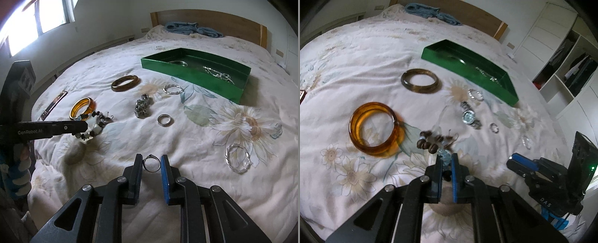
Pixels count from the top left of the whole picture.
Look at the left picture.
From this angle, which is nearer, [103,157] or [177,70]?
[103,157]

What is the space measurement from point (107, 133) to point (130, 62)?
0.351 metres

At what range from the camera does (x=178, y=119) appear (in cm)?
16.7

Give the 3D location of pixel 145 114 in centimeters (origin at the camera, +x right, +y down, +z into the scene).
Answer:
(-1.0, -2.0, 18.7)

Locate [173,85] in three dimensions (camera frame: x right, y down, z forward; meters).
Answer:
(0.048, -0.093, 0.237)

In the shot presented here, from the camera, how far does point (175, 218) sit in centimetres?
8.6

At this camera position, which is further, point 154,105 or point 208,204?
point 154,105

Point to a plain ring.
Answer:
[164,119]

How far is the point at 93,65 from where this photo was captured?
1.789 ft

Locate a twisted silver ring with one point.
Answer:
(173,89)

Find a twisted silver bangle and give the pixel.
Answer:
[237,159]

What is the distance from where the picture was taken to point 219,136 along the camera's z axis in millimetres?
135

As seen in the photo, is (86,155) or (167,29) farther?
(167,29)

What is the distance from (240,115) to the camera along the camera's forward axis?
0.151 meters

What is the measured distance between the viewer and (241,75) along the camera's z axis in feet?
0.844

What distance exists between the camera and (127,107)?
209 mm

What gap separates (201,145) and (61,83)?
727 mm

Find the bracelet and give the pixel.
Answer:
(92, 125)

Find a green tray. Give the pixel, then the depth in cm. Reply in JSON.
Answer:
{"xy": [186, 75], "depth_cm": 23.3}

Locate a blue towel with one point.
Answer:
(193, 29)

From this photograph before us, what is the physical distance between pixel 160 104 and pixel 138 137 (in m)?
0.076

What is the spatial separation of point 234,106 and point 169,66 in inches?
7.02

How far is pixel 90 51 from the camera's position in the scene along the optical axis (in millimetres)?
1169
